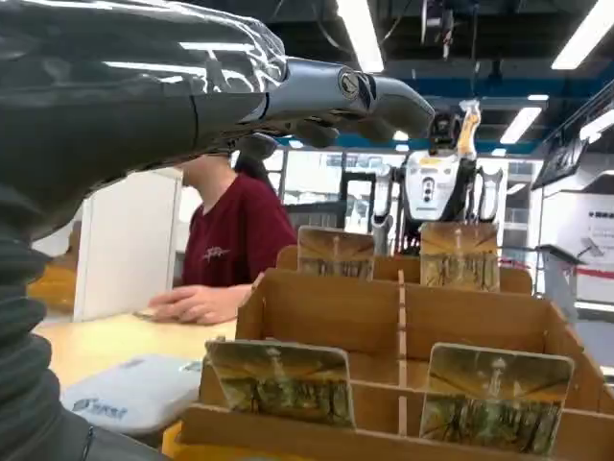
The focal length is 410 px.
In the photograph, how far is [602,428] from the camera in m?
0.17

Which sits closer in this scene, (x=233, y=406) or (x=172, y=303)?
(x=233, y=406)

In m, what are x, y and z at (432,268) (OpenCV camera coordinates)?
(0.090, 0.027, 0.289)

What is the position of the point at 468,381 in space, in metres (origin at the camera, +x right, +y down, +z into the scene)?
(0.066, 0.061, 0.163)

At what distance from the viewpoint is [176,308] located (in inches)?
25.30

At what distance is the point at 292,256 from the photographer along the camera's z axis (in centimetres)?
31.6

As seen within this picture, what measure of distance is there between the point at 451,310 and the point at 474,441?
0.11m

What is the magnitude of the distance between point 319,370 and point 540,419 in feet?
0.31

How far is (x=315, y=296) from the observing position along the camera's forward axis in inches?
11.21

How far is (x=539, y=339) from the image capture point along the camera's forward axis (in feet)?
0.86

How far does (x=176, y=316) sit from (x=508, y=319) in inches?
20.29

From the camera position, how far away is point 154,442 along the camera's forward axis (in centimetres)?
24.7

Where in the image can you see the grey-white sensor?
[136,394]

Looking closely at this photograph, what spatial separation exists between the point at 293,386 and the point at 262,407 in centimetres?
2.1

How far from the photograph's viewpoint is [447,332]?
27.2 centimetres

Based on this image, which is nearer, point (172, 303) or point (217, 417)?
point (217, 417)

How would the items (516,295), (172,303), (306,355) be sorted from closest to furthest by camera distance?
(306,355) → (516,295) → (172,303)

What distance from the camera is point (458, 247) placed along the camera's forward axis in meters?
0.29
